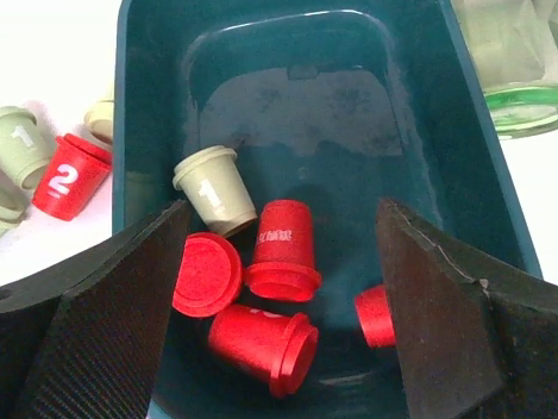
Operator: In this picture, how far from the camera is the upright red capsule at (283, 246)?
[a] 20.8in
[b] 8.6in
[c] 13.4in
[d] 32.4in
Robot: [b] 8.6in
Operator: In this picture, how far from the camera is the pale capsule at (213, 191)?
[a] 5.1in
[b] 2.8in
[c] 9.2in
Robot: [c] 9.2in
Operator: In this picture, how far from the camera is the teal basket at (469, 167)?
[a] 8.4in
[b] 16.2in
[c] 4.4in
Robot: [a] 8.4in
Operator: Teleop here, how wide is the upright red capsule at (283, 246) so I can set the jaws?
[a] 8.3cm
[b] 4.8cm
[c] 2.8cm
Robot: [c] 2.8cm
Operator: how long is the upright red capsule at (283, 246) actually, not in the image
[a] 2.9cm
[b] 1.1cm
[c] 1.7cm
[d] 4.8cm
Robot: [d] 4.8cm
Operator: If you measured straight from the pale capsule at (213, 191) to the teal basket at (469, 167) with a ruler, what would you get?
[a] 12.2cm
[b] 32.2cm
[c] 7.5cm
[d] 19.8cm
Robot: [a] 12.2cm
